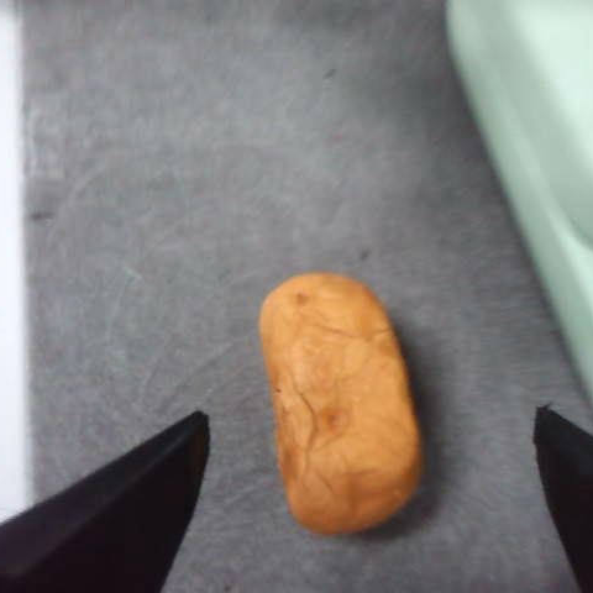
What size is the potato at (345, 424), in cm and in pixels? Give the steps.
Physical size ≈ 9.0 cm
Edges: (324, 273), (360, 530)
Apparent size = √((360 - 324)² + (530 - 273)²) = 260 px
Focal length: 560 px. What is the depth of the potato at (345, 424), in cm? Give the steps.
Depth = focal length × physical size / apparent size = 560 × 9.0 / 260 = 19.4 cm
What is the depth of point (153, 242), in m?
0.252
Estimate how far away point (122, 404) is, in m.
0.221
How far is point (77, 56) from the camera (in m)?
0.293
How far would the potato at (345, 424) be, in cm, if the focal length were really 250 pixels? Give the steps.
Depth = focal length × physical size / apparent size = 250 × 9.0 / 260 = 8.7 cm
